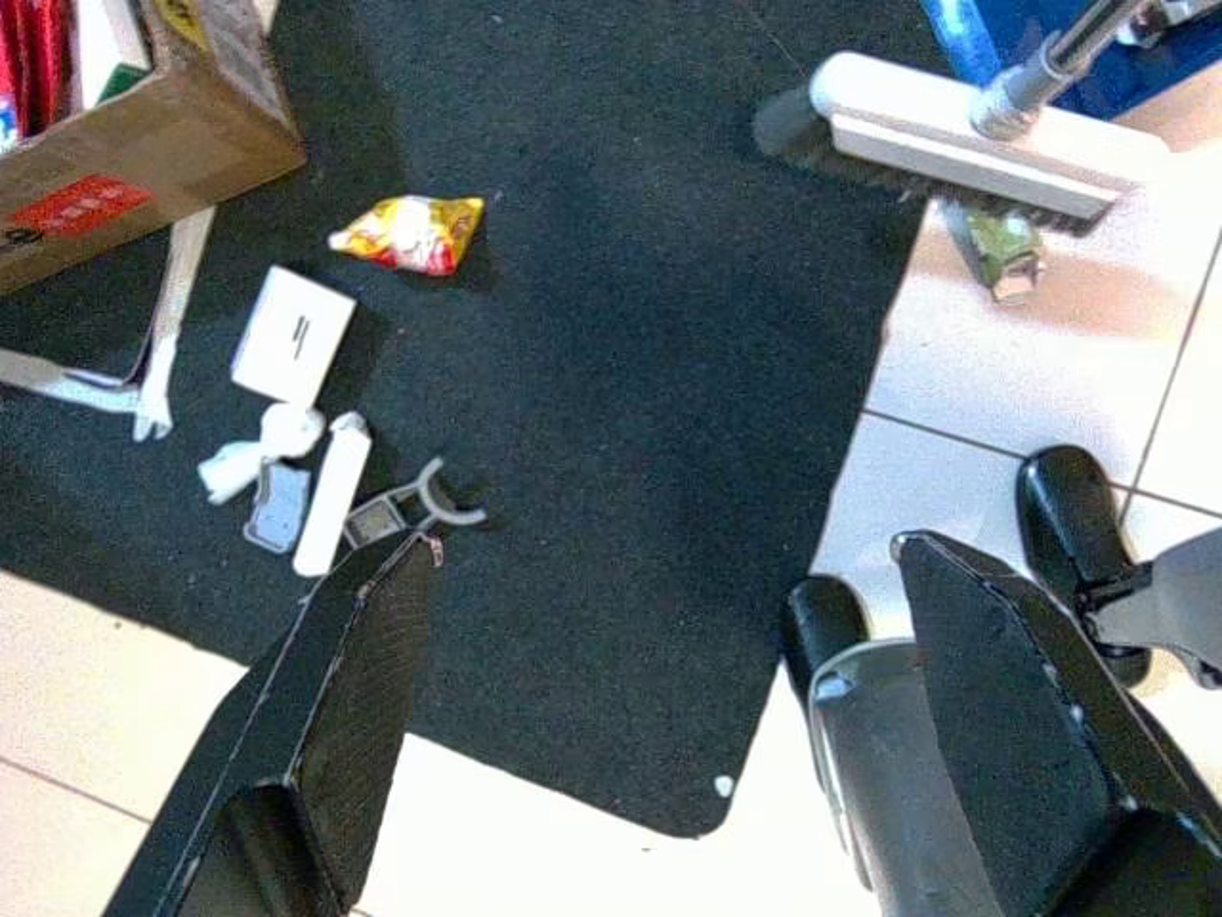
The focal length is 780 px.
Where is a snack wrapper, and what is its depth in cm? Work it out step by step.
Pixel: (409, 234)
Edges: (339, 231), (470, 238)
Apparent size = sqrt((470 - 339)^2 + (238 - 231)^2) = 131 px
True size: about 10.8 cm
Depth = focal length * true size / apparent size = 780 * 10.8 / 131 = 64.3 cm
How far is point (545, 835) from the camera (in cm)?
68.7
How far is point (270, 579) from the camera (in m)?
0.710
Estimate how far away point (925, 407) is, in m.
0.645
